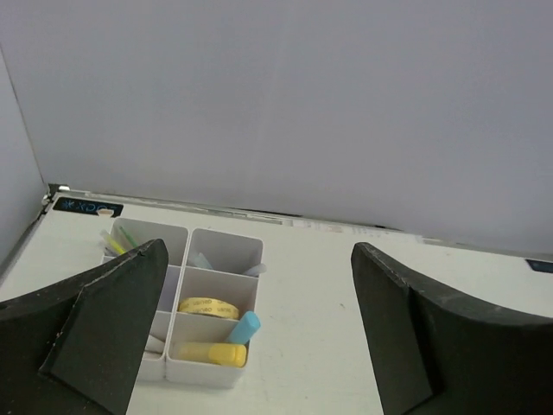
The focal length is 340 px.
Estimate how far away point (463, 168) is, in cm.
64.4
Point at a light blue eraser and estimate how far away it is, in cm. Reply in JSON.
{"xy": [248, 324], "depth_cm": 38.0}
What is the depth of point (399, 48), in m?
0.485
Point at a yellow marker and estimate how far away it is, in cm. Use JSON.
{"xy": [219, 354], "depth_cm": 38.6}
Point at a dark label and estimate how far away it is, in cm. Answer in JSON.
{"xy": [66, 203], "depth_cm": 59.0}
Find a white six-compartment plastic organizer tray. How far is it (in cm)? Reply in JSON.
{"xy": [231, 254], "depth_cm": 46.0}
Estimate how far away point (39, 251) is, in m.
0.515
